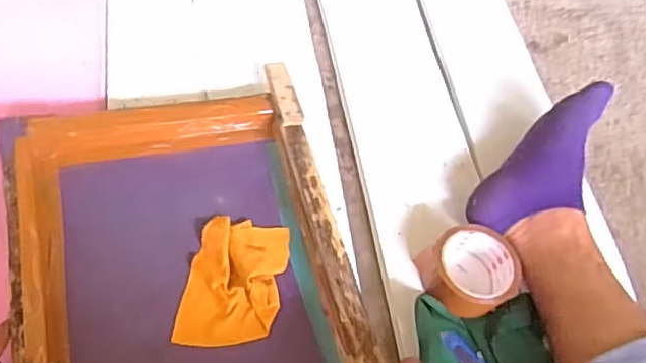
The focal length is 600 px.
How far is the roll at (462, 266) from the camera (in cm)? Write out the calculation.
Edges: (429, 294), (508, 244)
True size ≈ 10.7 cm
Apparent size = √((508 - 429)² + (294 - 244)²) = 93 px
Distance = focal length × true size / apparent size = 600 × 10.7 / 93 = 69.0 cm
